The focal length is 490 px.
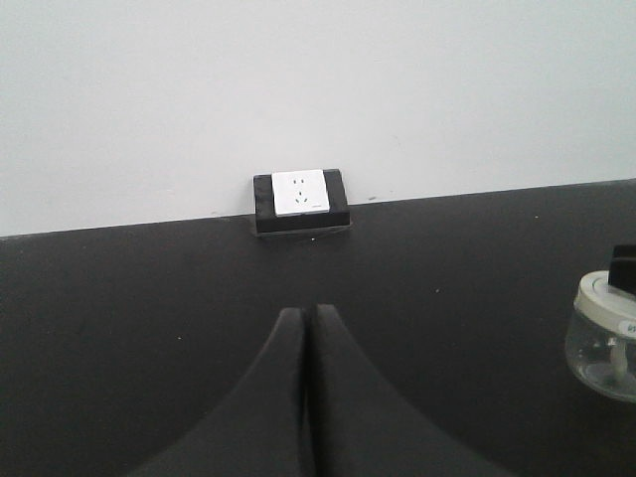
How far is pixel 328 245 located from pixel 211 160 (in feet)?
0.811

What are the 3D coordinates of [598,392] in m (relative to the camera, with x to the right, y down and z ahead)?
(0.237, 0.141, 0.396)

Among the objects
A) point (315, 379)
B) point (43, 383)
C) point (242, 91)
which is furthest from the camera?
point (242, 91)

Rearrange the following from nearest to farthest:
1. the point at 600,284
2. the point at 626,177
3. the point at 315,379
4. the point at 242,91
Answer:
the point at 315,379, the point at 600,284, the point at 242,91, the point at 626,177

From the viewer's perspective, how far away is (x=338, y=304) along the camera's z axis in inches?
21.56

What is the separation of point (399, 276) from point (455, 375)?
0.182 metres

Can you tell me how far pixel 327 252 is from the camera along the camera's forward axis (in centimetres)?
67.1

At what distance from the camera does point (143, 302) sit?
0.577 meters

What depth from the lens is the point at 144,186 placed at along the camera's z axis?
0.793 metres

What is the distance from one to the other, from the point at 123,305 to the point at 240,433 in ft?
1.800

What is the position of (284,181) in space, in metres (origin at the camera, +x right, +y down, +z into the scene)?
(-0.033, -0.056, 0.780)

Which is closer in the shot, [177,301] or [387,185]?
[177,301]

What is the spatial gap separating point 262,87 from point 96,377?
477 millimetres

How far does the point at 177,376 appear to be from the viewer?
0.450 metres

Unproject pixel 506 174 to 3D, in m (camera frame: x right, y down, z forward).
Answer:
(0.350, -0.074, 0.854)

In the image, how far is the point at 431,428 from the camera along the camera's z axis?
6.9 centimetres

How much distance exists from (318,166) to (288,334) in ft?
2.367

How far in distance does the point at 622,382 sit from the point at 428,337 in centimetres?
16.3

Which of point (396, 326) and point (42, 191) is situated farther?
point (42, 191)

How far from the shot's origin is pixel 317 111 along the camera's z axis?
30.65 inches

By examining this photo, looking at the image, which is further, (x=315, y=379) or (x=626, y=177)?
(x=626, y=177)

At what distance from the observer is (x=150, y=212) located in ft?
2.657

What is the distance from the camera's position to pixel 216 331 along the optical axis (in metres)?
0.513
